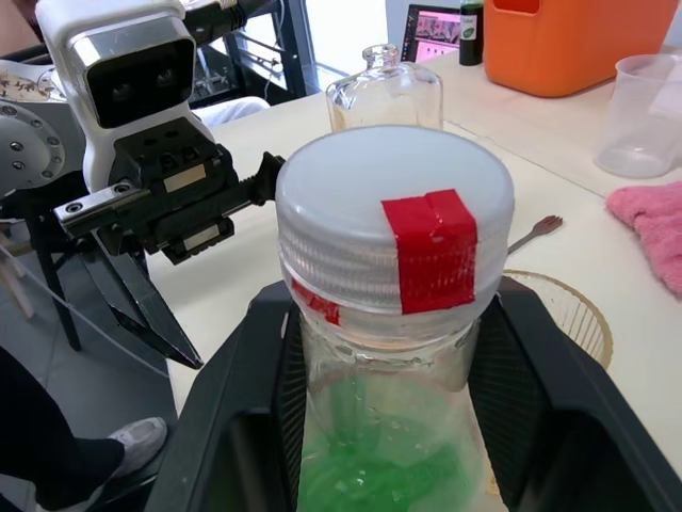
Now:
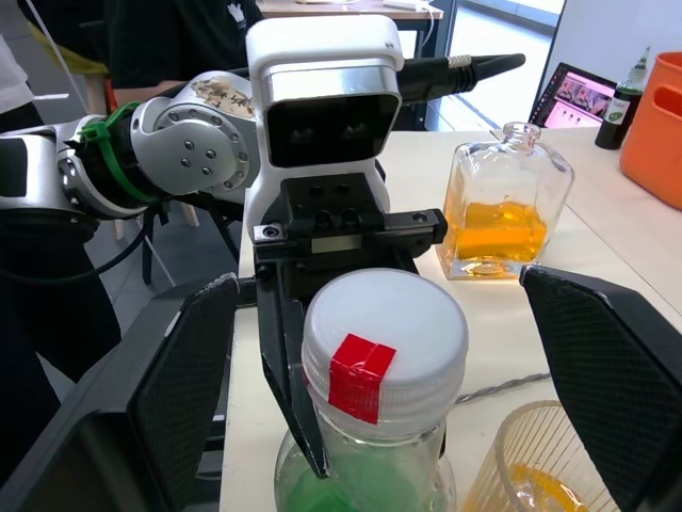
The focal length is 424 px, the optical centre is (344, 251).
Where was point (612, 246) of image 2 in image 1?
[501, 145]
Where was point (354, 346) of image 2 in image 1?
moved
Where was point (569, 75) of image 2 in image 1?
[421, 13]
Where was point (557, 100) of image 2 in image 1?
[419, 40]
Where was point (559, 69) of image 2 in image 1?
[411, 11]
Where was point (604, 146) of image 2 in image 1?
[469, 64]
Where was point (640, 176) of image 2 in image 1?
[506, 78]
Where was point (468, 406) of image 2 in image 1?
hidden
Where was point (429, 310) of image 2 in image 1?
moved
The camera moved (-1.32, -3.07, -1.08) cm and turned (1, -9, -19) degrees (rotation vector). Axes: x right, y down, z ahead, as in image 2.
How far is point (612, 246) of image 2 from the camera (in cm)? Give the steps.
In image 1: (501, 145)
Lens distortion: small
Corrected for the turn = (501, 145) rotated by (-1, 9, 19) degrees = (608, 217)
Shift in y = 217 - 246 = -29 px
Pixels from centre = 217 - 251 = -34 px
Depth = (focal length · move down - pixels from centre · move ahead) / shift = (424 · (-3.07) - (-34) · (-1.08)) / (-29) = (-1301.68 - 36.72) / (-29) = -1338.4 / (-29) = 46.2 cm
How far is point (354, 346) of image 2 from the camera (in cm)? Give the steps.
In image 1: it moved, so can't triangulate
Depth by eye ≈ 8.1 cm
